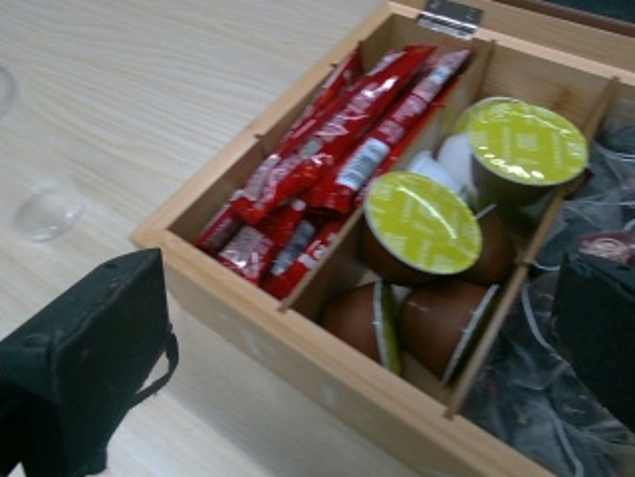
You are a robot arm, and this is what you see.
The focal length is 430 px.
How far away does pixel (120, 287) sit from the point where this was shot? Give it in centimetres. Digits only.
7
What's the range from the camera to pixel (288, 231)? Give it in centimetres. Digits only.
21
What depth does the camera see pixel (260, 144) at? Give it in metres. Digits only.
0.22
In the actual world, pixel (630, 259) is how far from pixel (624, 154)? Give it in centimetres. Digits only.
7
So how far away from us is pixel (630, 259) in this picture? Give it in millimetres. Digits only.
189
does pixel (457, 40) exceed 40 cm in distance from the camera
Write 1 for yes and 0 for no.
0
